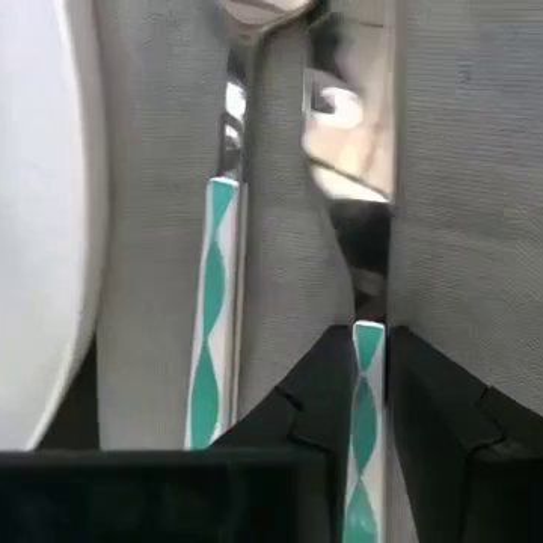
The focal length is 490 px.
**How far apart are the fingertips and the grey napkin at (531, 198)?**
4.7 centimetres

